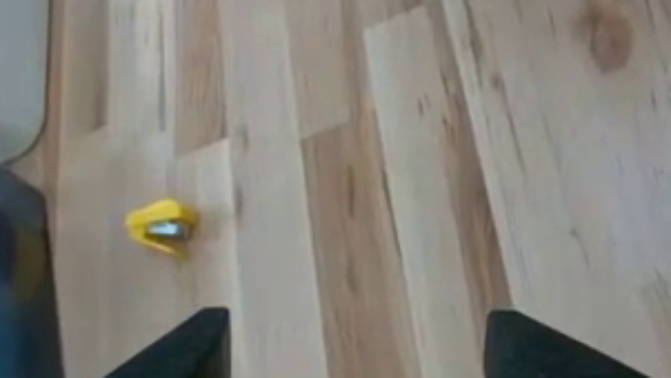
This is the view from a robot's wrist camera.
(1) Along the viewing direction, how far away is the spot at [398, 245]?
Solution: 33.4 centimetres
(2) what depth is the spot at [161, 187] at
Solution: 41.7 centimetres
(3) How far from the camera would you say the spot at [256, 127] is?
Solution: 39.9 centimetres
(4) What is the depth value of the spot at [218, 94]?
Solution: 42.1 centimetres
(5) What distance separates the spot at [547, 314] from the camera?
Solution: 29.2 centimetres
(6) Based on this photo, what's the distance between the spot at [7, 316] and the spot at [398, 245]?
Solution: 22.9 centimetres
